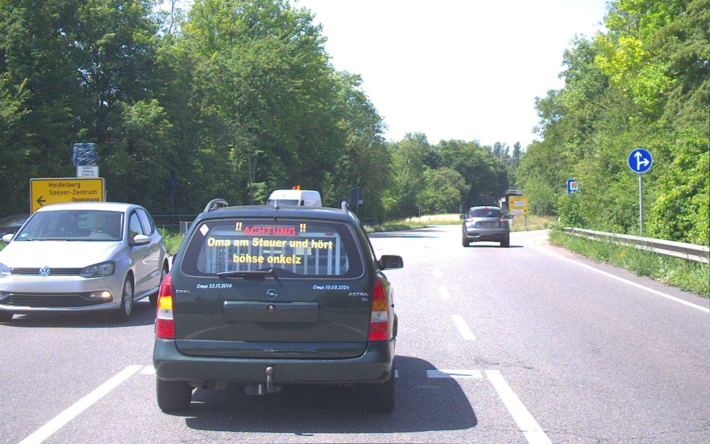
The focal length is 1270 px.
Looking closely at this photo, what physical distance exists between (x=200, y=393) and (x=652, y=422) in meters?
3.13

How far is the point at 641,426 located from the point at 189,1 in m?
65.5

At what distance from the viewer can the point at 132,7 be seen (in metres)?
65.8

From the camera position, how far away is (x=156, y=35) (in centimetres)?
6456

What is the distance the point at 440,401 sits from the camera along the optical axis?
9588mm

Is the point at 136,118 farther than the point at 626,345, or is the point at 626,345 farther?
the point at 136,118

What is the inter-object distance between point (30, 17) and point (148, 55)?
39.1ft

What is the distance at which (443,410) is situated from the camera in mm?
9200

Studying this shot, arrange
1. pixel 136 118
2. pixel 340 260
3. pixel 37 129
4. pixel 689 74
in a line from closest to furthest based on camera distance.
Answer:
pixel 340 260 < pixel 689 74 < pixel 37 129 < pixel 136 118

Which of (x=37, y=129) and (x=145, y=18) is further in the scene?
(x=145, y=18)

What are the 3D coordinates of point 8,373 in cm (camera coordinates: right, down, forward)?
(-291, 132, 1074)

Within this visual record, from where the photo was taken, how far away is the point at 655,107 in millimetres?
44903

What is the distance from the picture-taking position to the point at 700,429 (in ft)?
28.3

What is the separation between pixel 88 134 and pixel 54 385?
158 feet

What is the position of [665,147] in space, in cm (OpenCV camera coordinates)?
(926, -205, 3747)

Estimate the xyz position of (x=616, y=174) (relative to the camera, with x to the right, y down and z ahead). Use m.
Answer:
(9.88, -1.62, 47.48)

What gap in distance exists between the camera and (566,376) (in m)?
10.9

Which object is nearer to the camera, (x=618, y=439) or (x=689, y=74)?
(x=618, y=439)

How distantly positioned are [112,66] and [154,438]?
57.9 metres

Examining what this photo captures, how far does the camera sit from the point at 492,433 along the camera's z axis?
27.3ft

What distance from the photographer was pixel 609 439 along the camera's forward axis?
321 inches

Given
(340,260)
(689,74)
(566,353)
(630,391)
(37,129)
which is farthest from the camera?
(37,129)

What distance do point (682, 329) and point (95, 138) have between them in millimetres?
47262
